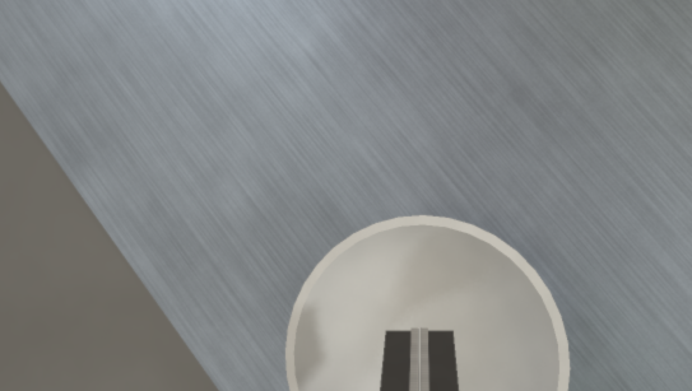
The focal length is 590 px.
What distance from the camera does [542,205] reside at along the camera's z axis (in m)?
0.200

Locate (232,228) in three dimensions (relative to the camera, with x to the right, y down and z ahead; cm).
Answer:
(-4.3, 1.3, 23.7)

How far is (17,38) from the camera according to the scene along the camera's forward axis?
0.275 m

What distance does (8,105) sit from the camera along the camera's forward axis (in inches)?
10.89

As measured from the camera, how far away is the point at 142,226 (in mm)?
250

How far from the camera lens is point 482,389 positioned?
0.651 ft

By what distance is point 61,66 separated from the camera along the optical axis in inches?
10.52

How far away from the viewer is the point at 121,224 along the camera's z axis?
253 millimetres

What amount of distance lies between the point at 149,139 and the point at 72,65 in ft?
0.161

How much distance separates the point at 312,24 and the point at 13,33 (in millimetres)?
136

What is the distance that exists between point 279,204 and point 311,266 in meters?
0.027

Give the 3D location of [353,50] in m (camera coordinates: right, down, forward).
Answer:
(0.004, -0.055, 0.226)

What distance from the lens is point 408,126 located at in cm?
21.7
